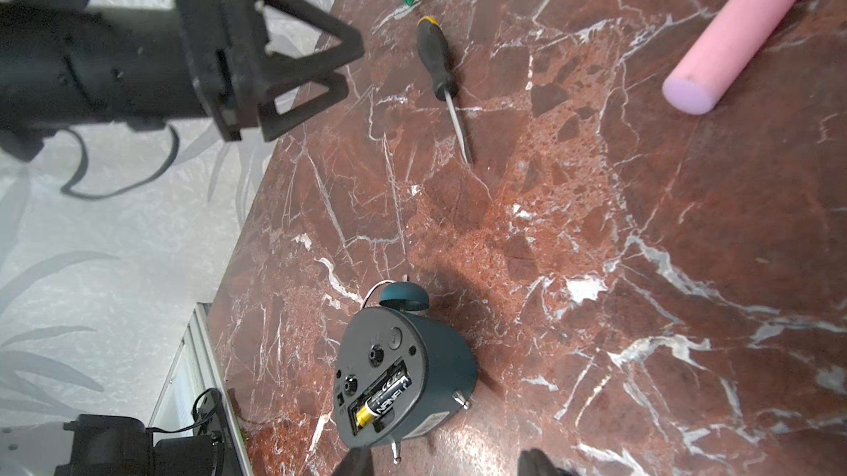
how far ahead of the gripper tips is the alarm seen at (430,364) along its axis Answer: I'd say 0.083 meters.
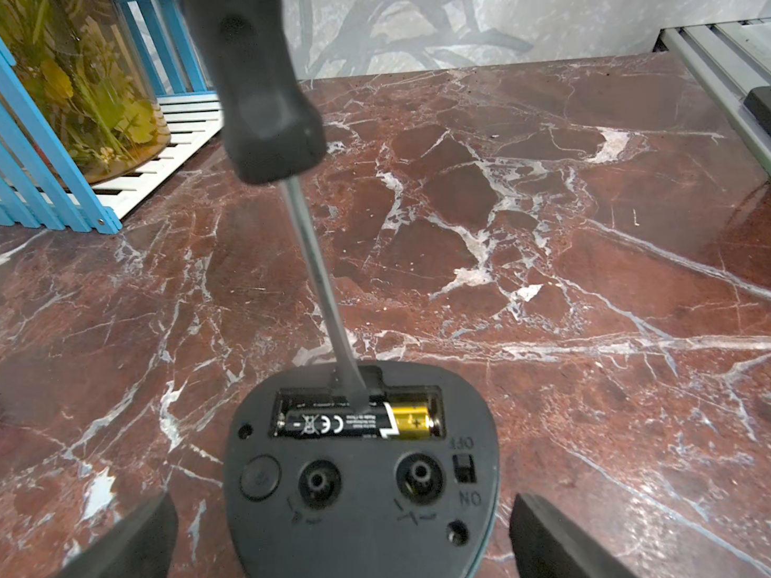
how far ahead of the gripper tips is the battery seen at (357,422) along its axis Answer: I'd say 0.026 meters.
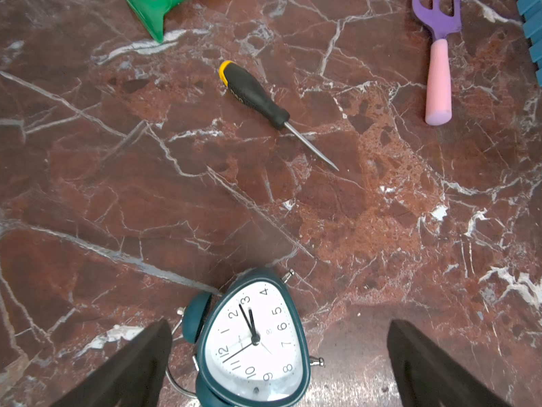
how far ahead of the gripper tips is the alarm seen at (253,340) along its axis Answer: I'd say 0.045 meters.
